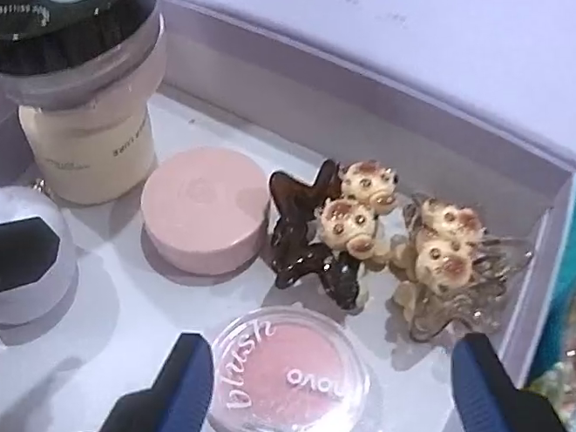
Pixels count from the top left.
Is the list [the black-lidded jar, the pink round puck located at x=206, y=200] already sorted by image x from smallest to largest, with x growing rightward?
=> yes
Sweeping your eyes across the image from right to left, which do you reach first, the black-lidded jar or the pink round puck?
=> the pink round puck
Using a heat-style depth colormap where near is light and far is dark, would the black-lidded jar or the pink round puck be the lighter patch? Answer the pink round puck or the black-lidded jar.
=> the black-lidded jar
